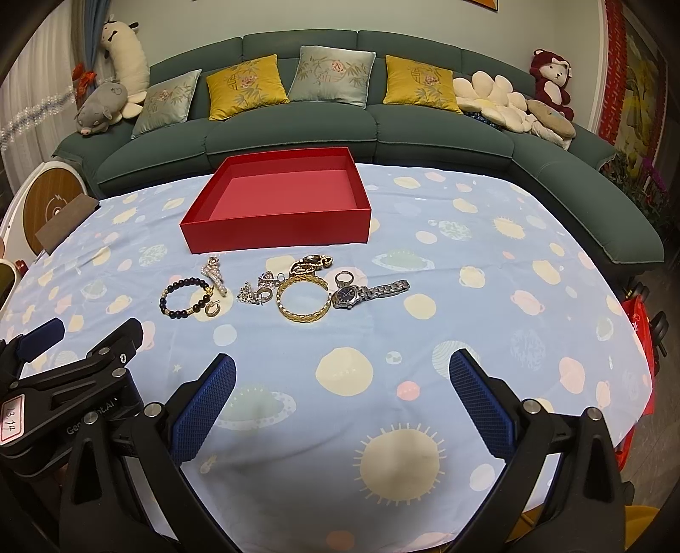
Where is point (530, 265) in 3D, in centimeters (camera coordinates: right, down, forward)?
(27.7, -1.6, 30.7)

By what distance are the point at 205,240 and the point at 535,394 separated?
410 mm

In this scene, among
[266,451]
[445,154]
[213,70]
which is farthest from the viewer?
[213,70]

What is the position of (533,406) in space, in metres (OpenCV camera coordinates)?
(0.063, 0.043, 0.061)

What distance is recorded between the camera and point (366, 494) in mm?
137

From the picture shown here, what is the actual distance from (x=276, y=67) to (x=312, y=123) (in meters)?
0.650

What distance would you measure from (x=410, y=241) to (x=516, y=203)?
1.014 feet

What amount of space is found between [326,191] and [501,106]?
1484 mm

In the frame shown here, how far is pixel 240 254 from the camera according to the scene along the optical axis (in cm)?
31.2

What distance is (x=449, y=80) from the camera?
1.096 metres

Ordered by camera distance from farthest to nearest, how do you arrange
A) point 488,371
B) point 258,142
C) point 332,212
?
point 258,142
point 332,212
point 488,371

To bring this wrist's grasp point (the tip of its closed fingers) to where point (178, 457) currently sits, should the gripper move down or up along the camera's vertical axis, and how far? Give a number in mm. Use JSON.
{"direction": "down", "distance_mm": 19}

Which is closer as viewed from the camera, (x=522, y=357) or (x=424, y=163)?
(x=522, y=357)

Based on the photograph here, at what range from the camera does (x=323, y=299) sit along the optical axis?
0.875 ft

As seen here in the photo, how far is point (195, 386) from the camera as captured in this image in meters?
0.079

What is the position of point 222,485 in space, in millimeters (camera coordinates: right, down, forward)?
(-88, 156, 133)

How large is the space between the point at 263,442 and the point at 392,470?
9.9cm

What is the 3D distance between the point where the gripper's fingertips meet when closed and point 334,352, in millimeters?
99

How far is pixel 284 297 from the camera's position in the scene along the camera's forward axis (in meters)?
0.266

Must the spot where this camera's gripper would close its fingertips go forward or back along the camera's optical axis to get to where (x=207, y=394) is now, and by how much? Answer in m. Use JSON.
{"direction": "back", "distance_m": 0.048}

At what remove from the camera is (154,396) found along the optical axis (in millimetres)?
177

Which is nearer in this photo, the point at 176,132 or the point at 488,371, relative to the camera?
the point at 488,371

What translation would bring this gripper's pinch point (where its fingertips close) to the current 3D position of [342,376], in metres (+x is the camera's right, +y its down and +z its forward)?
(0.001, 0.047, 0.078)

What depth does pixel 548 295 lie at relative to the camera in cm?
26.8

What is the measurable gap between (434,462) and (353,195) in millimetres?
382

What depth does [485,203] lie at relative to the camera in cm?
42.5

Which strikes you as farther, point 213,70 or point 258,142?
point 213,70
